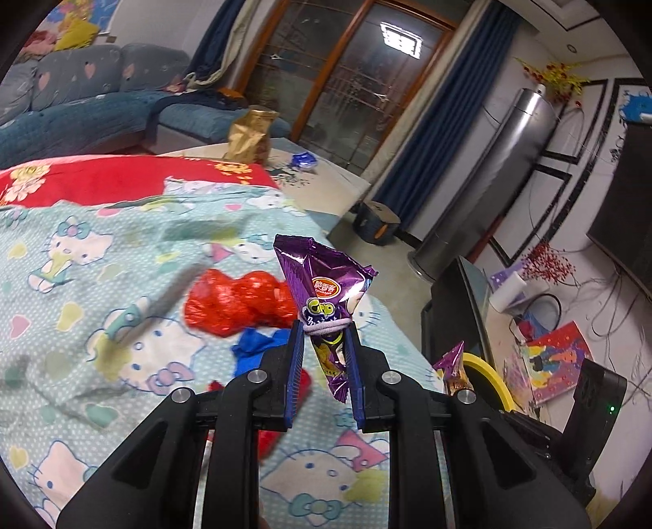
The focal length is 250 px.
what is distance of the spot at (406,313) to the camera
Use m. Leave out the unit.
1.406

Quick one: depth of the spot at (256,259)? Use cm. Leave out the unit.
30.3

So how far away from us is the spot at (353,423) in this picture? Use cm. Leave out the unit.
20.2

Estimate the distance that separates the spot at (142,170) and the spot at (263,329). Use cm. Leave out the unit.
37.8

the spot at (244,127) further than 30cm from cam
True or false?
true

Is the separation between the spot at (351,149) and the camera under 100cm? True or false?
false

